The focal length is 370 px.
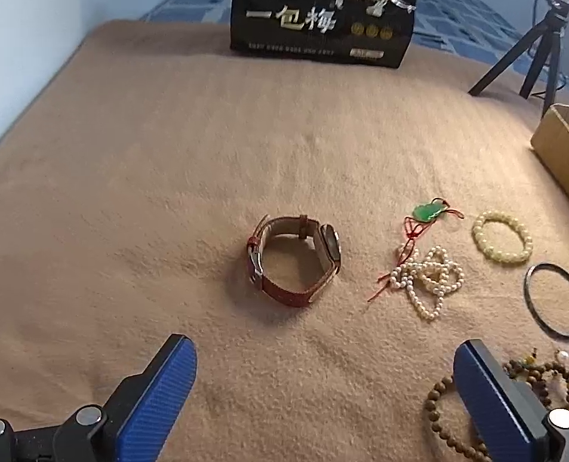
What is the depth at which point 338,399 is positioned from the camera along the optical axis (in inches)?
7.30

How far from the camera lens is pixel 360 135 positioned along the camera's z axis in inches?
13.41

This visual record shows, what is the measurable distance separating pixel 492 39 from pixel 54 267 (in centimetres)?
99.7

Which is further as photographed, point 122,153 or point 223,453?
point 122,153

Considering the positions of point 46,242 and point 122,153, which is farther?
point 122,153

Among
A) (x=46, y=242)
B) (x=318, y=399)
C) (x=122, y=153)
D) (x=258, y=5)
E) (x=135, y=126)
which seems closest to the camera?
(x=318, y=399)

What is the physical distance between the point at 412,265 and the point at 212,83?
0.291m

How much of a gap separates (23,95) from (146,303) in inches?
13.51

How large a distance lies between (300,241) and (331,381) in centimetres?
9.8

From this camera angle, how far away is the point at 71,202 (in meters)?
0.260

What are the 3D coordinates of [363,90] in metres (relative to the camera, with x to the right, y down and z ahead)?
(0.090, -0.166, 0.403)

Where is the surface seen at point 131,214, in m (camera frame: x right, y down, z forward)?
(-0.114, -0.013, 0.256)

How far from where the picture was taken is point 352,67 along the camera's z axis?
1.458ft

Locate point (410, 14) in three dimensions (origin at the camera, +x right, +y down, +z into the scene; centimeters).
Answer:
(15.9, -29.0, 40.5)

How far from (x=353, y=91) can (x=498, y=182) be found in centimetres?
19.3

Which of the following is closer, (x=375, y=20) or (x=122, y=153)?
(x=122, y=153)

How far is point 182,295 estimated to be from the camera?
8.66 inches

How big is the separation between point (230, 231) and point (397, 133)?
0.204m

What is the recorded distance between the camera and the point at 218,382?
0.187 metres

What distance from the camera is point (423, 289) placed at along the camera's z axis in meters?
0.234

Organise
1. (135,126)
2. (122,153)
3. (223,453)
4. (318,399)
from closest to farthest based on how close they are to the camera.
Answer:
1. (223,453)
2. (318,399)
3. (122,153)
4. (135,126)

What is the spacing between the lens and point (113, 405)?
76mm

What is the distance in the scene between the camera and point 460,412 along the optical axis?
0.585 ft
